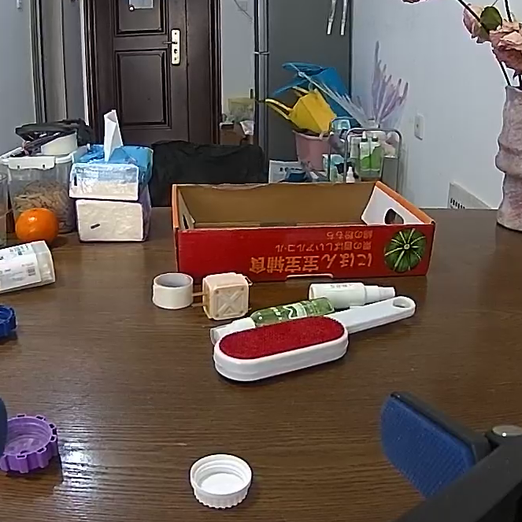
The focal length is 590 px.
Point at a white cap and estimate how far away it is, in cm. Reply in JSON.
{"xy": [218, 478], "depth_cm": 38.8}
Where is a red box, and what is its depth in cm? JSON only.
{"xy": [323, 229], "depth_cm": 69.3}
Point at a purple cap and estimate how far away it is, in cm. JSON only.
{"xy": [30, 435], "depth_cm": 42.4}
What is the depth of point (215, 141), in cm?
512.3
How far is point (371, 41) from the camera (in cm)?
279.6
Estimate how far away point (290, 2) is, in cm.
317.3
